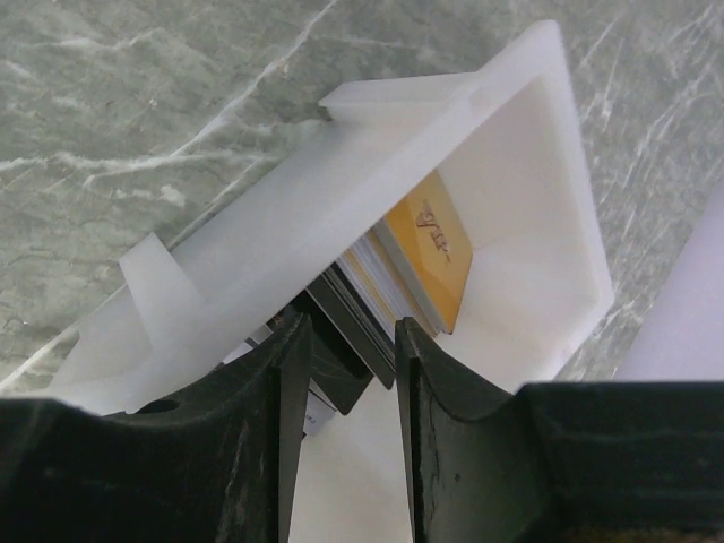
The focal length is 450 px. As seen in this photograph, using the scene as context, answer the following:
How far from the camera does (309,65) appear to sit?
165 millimetres

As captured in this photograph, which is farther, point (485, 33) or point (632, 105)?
point (632, 105)

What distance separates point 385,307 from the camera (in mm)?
180

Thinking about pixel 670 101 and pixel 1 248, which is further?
pixel 670 101

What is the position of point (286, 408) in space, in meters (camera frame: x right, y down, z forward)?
(-0.021, 0.036, 0.113)

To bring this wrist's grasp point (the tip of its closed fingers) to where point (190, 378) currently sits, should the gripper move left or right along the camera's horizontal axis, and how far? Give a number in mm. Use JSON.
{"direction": "left", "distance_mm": 38}

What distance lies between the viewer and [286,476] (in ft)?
0.37

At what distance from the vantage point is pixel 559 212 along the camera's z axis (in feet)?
0.53

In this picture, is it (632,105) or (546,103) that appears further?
(632,105)

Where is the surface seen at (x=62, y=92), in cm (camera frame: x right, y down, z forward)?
(-8.9, -5.1, 12.7)

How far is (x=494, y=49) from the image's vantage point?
212 millimetres

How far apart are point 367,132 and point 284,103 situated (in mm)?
39

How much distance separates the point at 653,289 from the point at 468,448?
422 millimetres

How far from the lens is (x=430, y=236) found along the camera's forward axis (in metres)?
0.18

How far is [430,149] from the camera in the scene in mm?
107

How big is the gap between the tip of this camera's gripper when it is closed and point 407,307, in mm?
41

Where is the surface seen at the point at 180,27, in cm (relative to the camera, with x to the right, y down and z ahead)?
(-6.0, -7.6, 13.9)

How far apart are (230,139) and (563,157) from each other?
0.11 metres

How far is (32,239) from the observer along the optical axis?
0.438 ft

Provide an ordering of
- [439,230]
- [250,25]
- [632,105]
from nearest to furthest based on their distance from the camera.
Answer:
[250,25] < [439,230] < [632,105]

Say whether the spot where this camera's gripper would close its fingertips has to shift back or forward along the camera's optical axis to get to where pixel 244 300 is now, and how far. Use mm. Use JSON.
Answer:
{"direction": "back", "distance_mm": 49}

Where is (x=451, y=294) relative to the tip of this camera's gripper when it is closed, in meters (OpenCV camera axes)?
(0.040, -0.005, 0.052)

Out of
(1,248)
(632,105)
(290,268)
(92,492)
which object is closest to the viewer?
(92,492)

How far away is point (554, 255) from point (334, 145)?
0.323 ft

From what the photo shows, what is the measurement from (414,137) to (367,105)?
1.76 inches

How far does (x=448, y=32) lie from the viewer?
0.20 metres

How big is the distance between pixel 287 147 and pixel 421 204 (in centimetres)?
5.7
